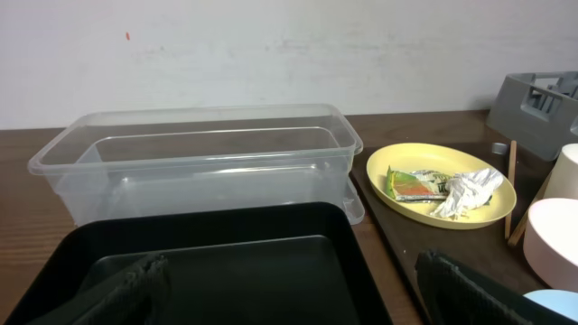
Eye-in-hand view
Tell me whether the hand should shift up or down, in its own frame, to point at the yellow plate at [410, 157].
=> down
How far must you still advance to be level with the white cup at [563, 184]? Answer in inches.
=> 8.1 in
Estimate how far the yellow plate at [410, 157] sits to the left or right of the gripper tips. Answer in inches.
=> 7.5 in right
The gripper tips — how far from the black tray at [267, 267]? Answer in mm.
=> 211 mm
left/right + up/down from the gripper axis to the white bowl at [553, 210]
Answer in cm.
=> 27.8 cm right, 10.8 cm down
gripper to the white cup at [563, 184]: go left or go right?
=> right
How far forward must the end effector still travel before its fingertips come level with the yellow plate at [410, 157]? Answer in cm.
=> 35.3 cm
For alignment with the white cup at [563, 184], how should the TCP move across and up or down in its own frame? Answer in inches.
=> 11.7 in right, 3.5 in down
